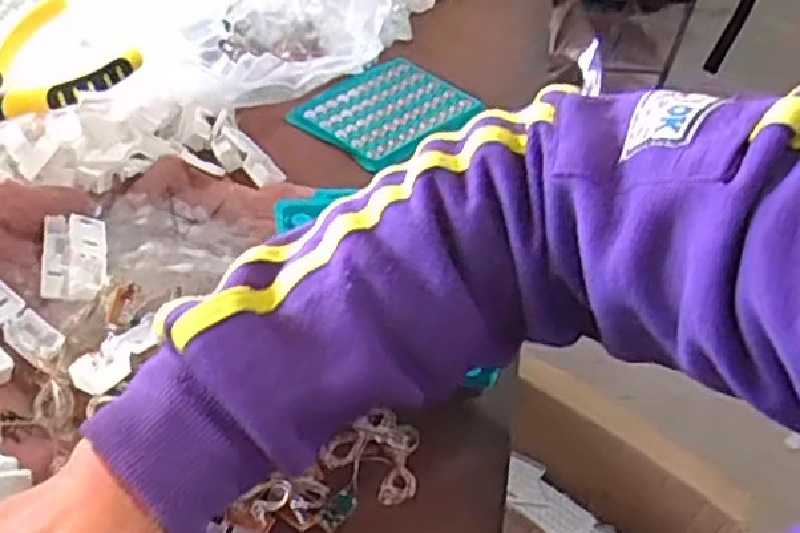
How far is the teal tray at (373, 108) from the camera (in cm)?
63.3
